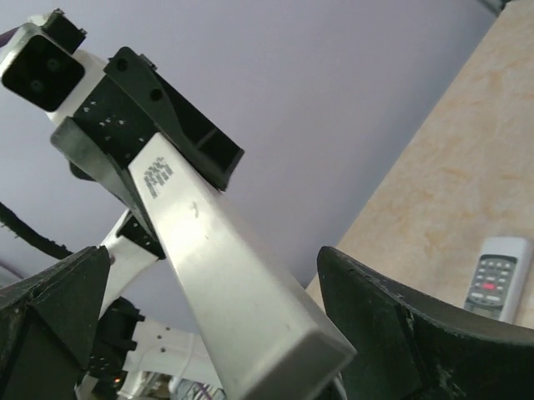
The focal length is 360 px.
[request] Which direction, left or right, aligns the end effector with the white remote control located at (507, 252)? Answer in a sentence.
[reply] The side of the gripper that the white remote control located at (507, 252) is on is the right.
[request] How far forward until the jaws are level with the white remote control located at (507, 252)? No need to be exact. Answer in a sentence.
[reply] Depth-wise, along the approach, the white remote control located at (507, 252) lies in front of the fingers by 6 inches.
